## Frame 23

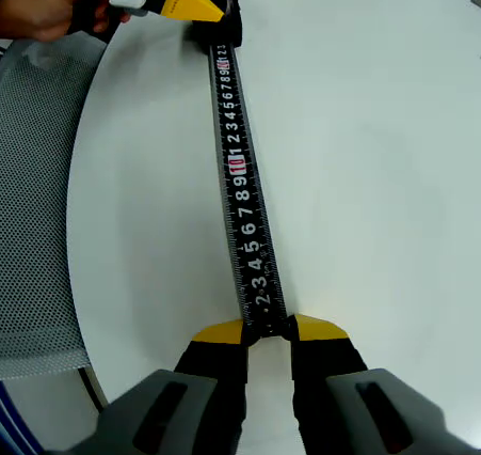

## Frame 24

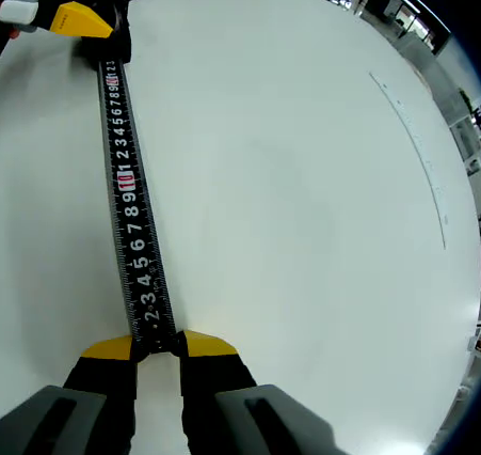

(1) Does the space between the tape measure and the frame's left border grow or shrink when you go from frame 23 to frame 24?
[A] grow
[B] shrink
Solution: B
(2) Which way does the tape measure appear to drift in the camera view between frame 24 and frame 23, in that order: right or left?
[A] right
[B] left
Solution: A
